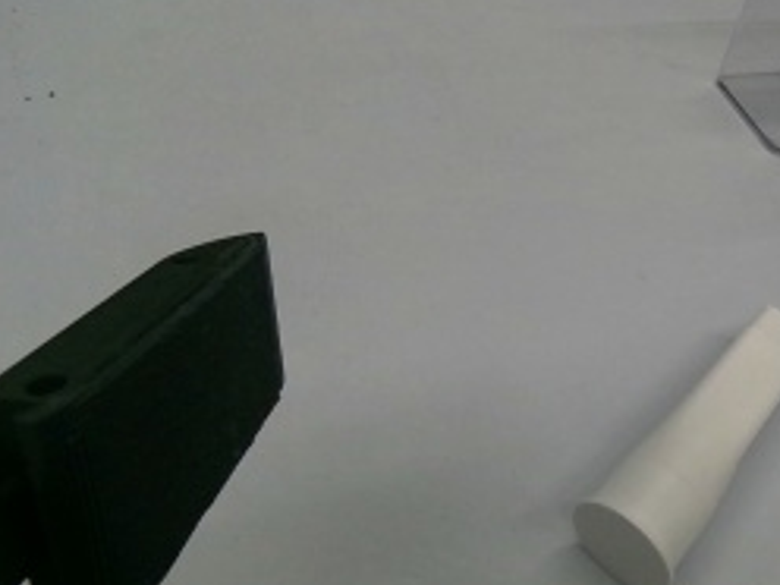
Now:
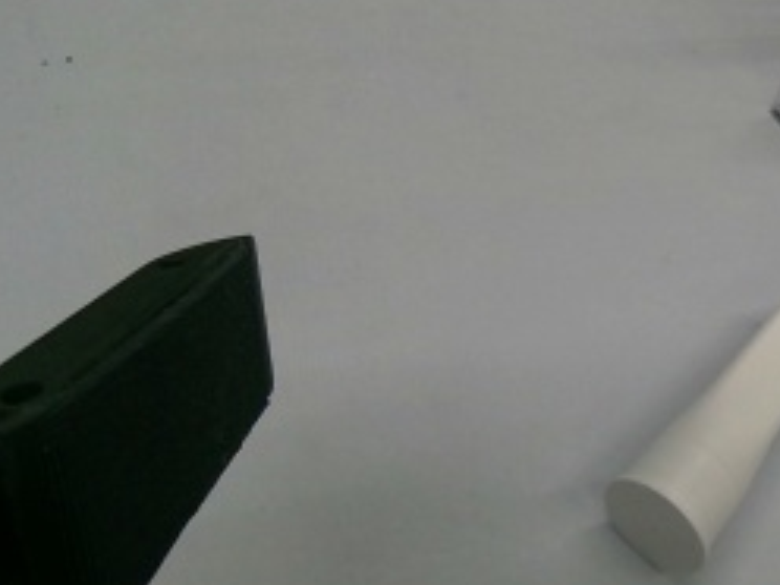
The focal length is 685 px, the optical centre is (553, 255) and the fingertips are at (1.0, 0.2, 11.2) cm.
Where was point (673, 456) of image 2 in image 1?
[639, 478]
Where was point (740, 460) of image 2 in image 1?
[707, 480]
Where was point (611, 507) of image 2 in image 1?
[580, 529]
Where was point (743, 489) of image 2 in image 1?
[711, 507]
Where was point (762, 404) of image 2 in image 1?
[729, 422]
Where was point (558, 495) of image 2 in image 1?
[530, 516]
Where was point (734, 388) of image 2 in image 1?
[701, 409]
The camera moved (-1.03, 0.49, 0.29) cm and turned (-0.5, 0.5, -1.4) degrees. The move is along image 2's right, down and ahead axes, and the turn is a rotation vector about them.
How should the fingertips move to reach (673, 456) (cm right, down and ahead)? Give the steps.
In image 1: (639, 478)
Lens distortion: small
With the camera's turn undone = (639, 478) rotated by (0.5, -0.5, 1.4) degrees = (627, 473)
Parallax in x = 627 - 673 = -46 px
Pixels from centre = 627 - 553 = 74 px
Depth = (focal length · move right - pixels from centre · move ahead) / parallax = (685 · (-1.03) - 74 · 0.29) / (-46) = (-705.55 - 21.46) / (-46) = -727.01 / (-46) = 15.8 cm
Right of the camera = (x - centre x) · depth / focal length = (673 - 553) · 15.8 / 685 = 2.8 cm
Down from the camera = (y - centre y) · depth / focal length = (456 - 255) · 15.8 / 685 = 4.6 cm
From the fingertips = (right, down, depth) - fingertips = (2.8, 4.6, 15.8) - (1.0, 0.2, 11.2) = (1.8, 4.4, 4.6) cm
Is that point where the fingertips would close? no
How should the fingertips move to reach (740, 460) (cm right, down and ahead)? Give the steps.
In image 1: (707, 480)
Lens distortion: small
With the camera's turn undone = (707, 480) rotated by (0.5, -0.5, 1.4) degrees = (695, 477)
Parallax in x = 695 - 740 = -45 px
Pixels from centre = 695 - 553 = 142 px
Depth = (focal length · move right - pixels from centre · move ahead) / parallax = (685 · (-1.03) - 142 · 0.29) / (-45) = (-705.55 - 41.18) / (-45) = -746.73 / (-45) = 16.6 cm
Right of the camera = (x - centre x) · depth / focal length = (740 - 553) · 16.6 / 685 = 4.5 cm
Down from the camera = (y - centre y) · depth / focal length = (460 - 255) · 16.6 / 685 = 5.0 cm
From the fingertips = (right, down, depth) - fingertips = (4.5, 5.0, 16.6) - (1.0, 0.2, 11.2) = (3.5, 4.8, 5.4) cm
Is that point where the fingertips would close? no
